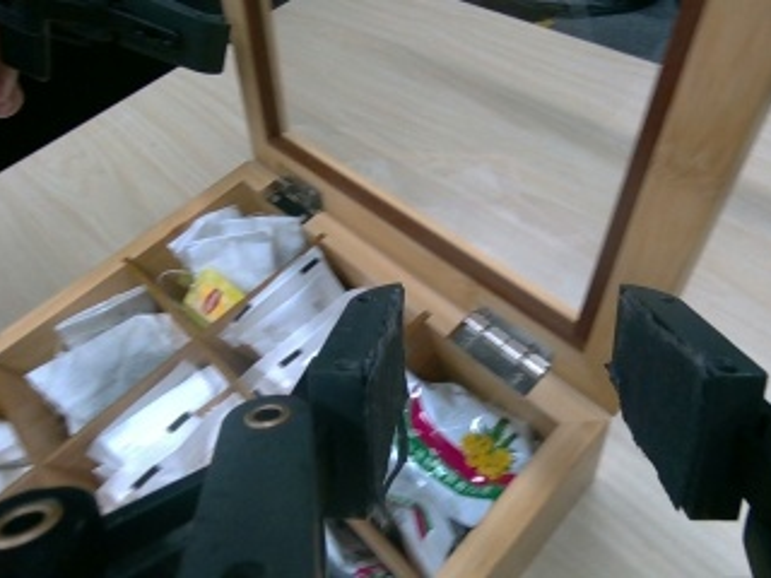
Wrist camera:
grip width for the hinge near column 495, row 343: 0.02 m
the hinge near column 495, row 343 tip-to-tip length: 0.04 m
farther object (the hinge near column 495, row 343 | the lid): the lid
